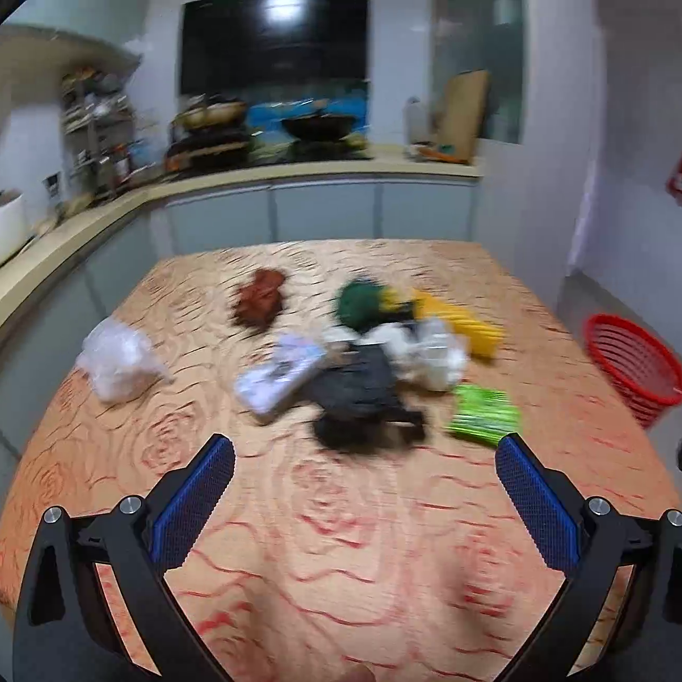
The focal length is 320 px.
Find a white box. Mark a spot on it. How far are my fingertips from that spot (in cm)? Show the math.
Where the fingertips would meet: pixel (362, 433), depth ≈ 13.1 cm
White box: pixel (279, 377), depth ≈ 25.3 cm
Forward = object depth - fingertip depth = 25.3 - 13.1 = 12.2 cm
Right of the fingertips ≈ -6.6 cm
Down from the fingertips ≈ -1.1 cm
Distance = √(forward² + right² + down²) = √(12.2² + (-6.6)² + (-1.1)²) = 13.9 cm
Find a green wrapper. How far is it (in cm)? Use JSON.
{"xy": [483, 414], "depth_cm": 24.0}
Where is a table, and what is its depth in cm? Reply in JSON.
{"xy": [363, 523], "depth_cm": 19.2}
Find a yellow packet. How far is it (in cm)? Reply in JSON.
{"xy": [468, 319], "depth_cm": 30.4}
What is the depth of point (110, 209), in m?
0.613
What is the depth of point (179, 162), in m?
1.109
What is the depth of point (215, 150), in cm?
88.1
